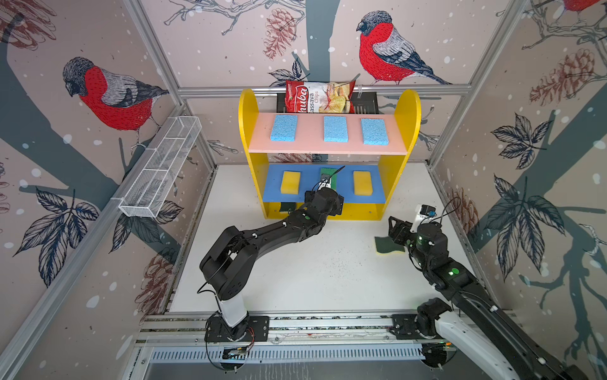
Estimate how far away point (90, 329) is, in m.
0.59
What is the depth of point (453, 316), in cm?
62.6
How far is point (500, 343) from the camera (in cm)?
45.9
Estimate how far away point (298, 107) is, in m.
0.89
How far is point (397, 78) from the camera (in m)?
0.94
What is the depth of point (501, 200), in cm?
80.2
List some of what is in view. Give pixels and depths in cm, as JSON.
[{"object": "pink upper shelf board", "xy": [309, 138], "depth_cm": 74.0}, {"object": "red cassava chips bag", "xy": [335, 97], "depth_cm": 87.7}]
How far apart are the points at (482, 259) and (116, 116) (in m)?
1.38
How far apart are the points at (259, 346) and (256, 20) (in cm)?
107.5
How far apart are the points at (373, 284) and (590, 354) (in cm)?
53.5
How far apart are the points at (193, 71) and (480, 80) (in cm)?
113.2
